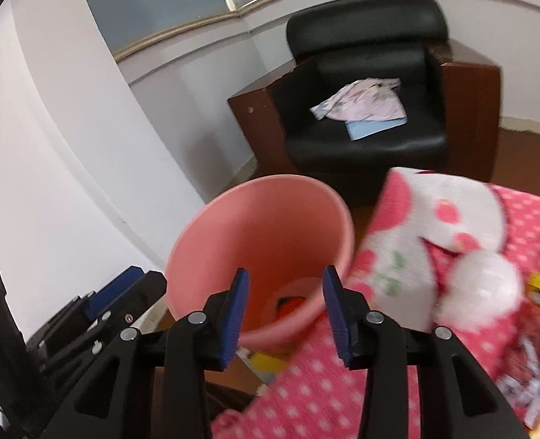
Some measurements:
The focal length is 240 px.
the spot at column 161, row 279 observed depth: 14 cm
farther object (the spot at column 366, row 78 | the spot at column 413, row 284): the spot at column 366, row 78
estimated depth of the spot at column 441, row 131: 50 cm
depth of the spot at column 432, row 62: 49 cm
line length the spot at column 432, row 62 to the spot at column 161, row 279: 86 cm
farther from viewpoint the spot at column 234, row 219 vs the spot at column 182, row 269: the spot at column 234, row 219
